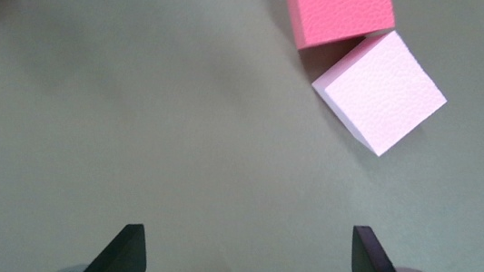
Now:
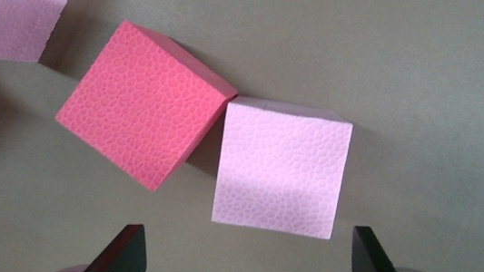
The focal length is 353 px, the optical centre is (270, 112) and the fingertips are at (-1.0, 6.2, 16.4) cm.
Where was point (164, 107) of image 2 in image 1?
[357, 1]
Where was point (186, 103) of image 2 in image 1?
[371, 11]
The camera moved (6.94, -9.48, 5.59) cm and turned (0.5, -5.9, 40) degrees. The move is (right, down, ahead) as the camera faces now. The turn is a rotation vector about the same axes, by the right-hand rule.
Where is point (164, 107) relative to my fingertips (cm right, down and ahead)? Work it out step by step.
In image 1: (357, 1)
Lens distortion: small
Without the rotation = (357, 1) rotated by (-0.5, 5.9, -40) degrees = (300, -40)
Parallax in y = -40 - 107 = -147 px
Pixels from centre = -40 - 112 = -152 px
Depth = (focal length · move down - pixels from centre · move ahead) / parallax = (353 · (-9.48) - (-152) · 5.59) / (-147) = (-3346.44 - (-849.68)) / (-147) = -2496.76 / (-147) = 17.0 cm
Right of the camera = (x - centre x) · depth / focal length = (164 - 270) · 17.0 / 353 = -5.1 cm
Down from the camera = (y - centre y) · depth / focal length = (107 - 112) · 17.0 / 353 = -0.2 cm
Offset = (right, down, depth) - fingertips = (-5.1, -0.2, 17.0) - (-1.0, 6.2, 16.4) = (-4.1, -6.4, 0.6) cm
Would the fingertips close on that exact spot? no
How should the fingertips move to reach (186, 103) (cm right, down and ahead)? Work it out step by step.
In image 1: (371, 11)
Lens distortion: small
Without the rotation = (371, 11) rotated by (-0.5, 5.9, -40) degrees = (317, -43)
Parallax in y = -43 - 103 = -146 px
Pixels from centre = -43 - 112 = -155 px
Depth = (focal length · move down - pixels from centre · move ahead) / parallax = (353 · (-9.48) - (-155) · 5.59) / (-146) = (-3346.44 - (-866.45)) / (-146) = -2479.99 / (-146) = 17.0 cm
Right of the camera = (x - centre x) · depth / focal length = (186 - 270) · 17.0 / 353 = -4.0 cm
Down from the camera = (y - centre y) · depth / focal length = (103 - 112) · 17.0 / 353 = -0.4 cm
Offset = (right, down, depth) - fingertips = (-4.0, -0.4, 17.0) - (-1.0, 6.2, 16.4) = (-3.0, -6.6, 0.6) cm
Would the fingertips close on that exact spot? no
